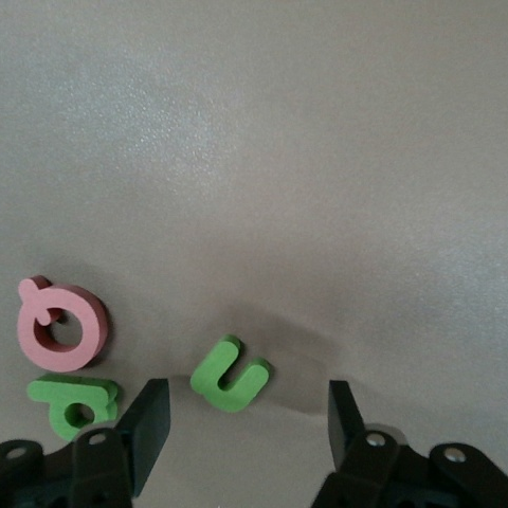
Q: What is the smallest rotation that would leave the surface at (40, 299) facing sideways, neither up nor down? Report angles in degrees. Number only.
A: 89
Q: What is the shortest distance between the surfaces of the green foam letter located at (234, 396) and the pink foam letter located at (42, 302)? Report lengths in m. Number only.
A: 0.035
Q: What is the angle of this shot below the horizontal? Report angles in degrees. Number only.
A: 82
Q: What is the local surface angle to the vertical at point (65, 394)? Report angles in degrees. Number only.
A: 87
